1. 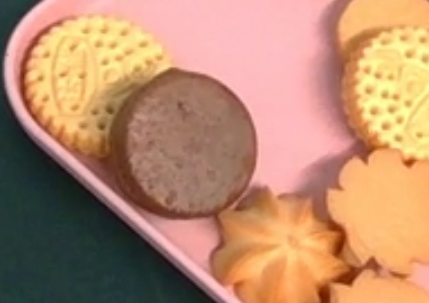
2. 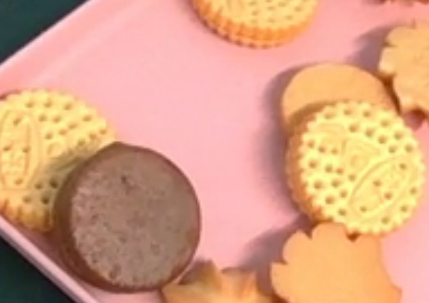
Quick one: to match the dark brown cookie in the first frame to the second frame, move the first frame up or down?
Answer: Down
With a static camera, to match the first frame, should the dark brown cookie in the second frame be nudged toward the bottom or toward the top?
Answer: Toward the top
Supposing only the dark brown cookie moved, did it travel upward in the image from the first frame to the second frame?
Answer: No
